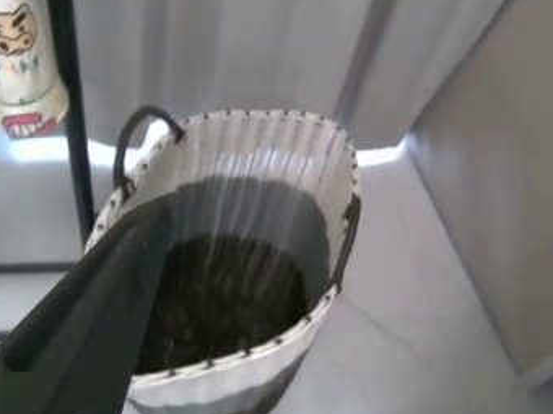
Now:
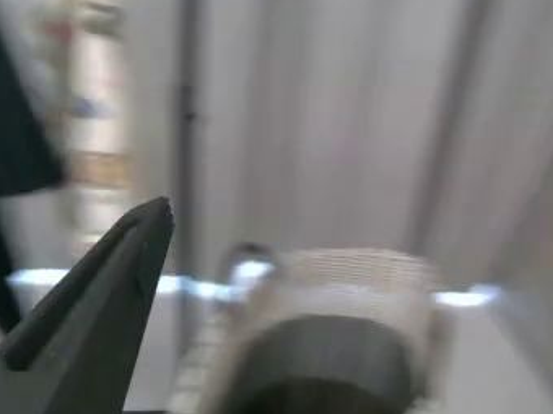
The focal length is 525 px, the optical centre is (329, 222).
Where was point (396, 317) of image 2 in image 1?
[312, 180]
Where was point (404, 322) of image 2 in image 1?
[321, 185]
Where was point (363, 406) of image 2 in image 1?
[277, 263]
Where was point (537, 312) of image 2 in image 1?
[454, 171]
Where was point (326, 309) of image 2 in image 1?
[239, 171]
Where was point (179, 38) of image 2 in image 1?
out of view
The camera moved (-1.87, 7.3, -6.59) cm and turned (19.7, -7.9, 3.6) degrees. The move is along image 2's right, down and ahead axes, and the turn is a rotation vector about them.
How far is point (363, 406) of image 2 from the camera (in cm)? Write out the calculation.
Match in image 1: (277, 263)
Lens distortion: small
Corrected for the turn = (277, 263) rotated by (-19.7, 7.9, -3.6) degrees = (358, 458)
Parallax in y = 458 - 406 = 52 px
Pixels from centre = 458 - 222 = 236 px
Depth = (focal length × move down - pixels from centre × move ahead) / parallax = (525 × 7.3 - 236 × (-6.59)) / 52 = (3832.5 - (-1555.24)) / 52 = 5387.74 / 52 = 103.6 cm
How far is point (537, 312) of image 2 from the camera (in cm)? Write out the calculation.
Match in image 1: (454, 171)
Lens distortion: small
Corrected for the turn = (454, 171) rotated by (-19.7, 7.9, -3.6) degrees = (541, 345)
Parallax in y = 345 - 312 = 33 px
Pixels from centre = 345 - 222 = 123 px
Depth = (focal length × move down - pixels from centre × move ahead) / parallax = (525 × 7.3 - 123 × (-6.59)) / 33 = (3832.5 - (-810.57)) / 33 = 4643.07 / 33 = 140.7 cm
